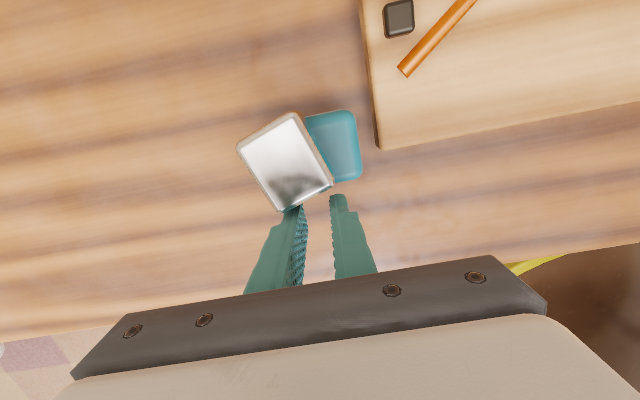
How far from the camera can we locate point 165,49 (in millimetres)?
185

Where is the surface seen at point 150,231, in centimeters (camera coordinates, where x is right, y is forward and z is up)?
(-15.5, 23.5, -2.9)

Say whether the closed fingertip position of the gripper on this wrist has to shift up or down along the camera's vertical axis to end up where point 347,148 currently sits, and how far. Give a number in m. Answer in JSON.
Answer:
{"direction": "up", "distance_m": 0.045}

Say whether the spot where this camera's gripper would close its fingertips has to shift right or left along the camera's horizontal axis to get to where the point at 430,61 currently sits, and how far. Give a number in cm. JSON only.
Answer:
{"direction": "right", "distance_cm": 7.3}

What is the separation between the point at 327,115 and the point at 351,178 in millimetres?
46

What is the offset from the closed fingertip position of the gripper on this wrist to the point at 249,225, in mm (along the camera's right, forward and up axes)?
(-63, 47, -14)

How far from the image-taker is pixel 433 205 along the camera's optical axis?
22.4 cm

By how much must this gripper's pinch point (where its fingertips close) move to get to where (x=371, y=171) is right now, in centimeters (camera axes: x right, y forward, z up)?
(4.4, 2.9, 3.3)

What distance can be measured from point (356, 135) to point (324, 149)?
0.078 ft

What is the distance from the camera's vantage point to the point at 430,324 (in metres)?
0.056

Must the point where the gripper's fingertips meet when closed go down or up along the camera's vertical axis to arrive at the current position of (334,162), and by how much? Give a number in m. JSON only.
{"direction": "up", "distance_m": 0.036}

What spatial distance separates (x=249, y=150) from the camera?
0.142 meters

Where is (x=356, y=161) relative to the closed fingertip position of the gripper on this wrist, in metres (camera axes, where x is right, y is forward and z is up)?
(0.026, -0.007, 0.036)

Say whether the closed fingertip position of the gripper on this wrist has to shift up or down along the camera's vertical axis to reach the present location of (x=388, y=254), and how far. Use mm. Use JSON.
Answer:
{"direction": "down", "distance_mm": 42}

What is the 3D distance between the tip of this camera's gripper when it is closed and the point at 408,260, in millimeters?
113

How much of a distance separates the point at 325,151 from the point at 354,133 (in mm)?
23

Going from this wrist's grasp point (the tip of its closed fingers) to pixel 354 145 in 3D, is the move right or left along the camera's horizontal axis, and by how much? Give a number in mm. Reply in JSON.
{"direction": "right", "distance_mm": 24}

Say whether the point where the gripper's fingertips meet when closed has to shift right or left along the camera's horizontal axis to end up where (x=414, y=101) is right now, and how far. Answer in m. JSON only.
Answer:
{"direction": "right", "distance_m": 0.066}

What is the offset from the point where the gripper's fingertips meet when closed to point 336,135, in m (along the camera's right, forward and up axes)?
(0.012, -0.014, 0.053)

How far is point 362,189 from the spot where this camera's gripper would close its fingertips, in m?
0.054
